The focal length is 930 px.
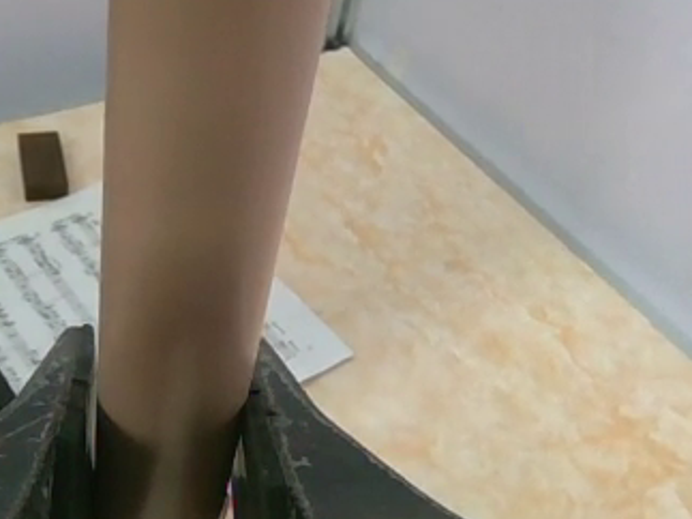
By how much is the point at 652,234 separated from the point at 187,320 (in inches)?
24.48

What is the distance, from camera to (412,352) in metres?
0.590

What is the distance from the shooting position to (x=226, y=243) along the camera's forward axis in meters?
0.093

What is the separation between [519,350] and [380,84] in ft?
0.970

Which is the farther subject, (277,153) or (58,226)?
(58,226)

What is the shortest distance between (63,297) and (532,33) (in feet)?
1.302

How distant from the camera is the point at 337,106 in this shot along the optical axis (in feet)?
2.537

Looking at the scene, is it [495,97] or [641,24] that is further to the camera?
[495,97]

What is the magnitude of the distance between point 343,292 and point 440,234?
0.102 metres

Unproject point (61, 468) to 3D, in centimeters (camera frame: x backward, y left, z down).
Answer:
(-9.5, 3.0, 2.2)

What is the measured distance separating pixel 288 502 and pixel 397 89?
0.770m

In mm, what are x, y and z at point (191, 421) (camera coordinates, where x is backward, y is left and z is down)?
(-111, 19, 20)

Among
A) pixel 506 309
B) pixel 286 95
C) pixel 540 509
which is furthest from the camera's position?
pixel 506 309

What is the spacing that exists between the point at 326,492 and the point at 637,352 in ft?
1.887

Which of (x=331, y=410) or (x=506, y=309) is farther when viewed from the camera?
(x=506, y=309)

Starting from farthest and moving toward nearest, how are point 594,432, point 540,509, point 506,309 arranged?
point 506,309 → point 594,432 → point 540,509

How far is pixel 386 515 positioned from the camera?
0.286ft

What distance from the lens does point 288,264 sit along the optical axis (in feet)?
2.046

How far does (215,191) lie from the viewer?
89 mm

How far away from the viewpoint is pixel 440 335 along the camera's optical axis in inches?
23.86

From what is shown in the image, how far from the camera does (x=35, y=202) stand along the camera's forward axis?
24.06 inches

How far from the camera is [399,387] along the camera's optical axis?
567mm

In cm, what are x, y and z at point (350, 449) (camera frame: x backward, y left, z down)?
(-10.5, 0.0, 2.1)
